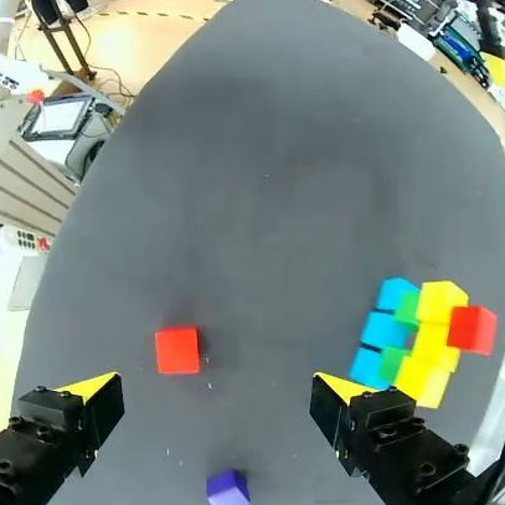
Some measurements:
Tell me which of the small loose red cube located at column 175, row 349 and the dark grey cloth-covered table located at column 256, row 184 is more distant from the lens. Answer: That would be the dark grey cloth-covered table.
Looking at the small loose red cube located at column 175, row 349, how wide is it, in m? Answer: Something like 0.032 meters.
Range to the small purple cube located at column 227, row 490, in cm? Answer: The camera is 17.7 centimeters from the small purple cube located at column 227, row 490.
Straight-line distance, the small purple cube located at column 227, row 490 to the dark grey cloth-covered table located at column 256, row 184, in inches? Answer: roughly 10.8 inches
